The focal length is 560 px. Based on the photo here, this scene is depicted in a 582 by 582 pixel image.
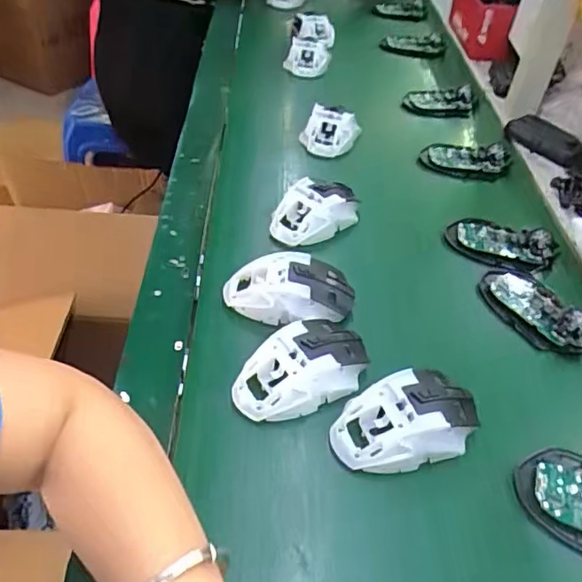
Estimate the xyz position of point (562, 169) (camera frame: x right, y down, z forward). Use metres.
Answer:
(0.344, -0.155, 0.706)

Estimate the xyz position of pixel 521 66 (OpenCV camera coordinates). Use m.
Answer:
(0.328, -0.319, 0.794)

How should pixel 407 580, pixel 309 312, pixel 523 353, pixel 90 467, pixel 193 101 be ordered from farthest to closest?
1. pixel 193 101
2. pixel 523 353
3. pixel 309 312
4. pixel 407 580
5. pixel 90 467

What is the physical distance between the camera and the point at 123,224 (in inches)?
36.11

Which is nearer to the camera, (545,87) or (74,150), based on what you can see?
(545,87)

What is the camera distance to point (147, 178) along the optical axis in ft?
3.813

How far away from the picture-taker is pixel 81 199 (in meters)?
1.256

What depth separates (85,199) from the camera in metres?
1.252

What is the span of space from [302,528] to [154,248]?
1.001 feet

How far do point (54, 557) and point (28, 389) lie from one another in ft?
1.399

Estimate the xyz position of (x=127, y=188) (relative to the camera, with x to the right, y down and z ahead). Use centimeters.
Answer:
(-35.0, -21.9, 119.2)

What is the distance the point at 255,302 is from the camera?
1.592ft

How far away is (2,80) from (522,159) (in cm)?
190.9

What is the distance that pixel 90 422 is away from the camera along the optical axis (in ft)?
1.014

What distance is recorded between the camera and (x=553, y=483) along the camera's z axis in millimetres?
399

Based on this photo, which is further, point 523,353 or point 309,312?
point 523,353

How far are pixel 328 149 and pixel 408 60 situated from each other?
41.0cm

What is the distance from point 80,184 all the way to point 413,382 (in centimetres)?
104.2

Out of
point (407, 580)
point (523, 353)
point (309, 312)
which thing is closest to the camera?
point (407, 580)

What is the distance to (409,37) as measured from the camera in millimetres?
965

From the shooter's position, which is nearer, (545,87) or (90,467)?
(90,467)

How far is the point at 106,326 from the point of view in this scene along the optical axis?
903 millimetres

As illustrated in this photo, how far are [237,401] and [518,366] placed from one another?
28.4 centimetres
